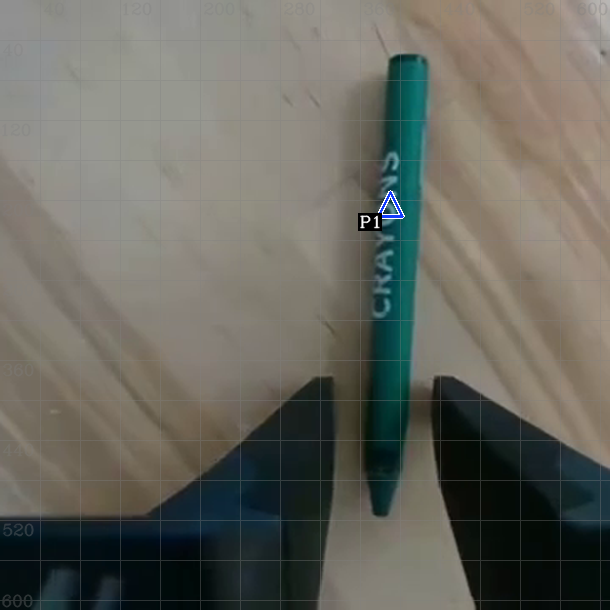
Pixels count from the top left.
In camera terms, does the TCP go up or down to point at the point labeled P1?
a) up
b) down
a
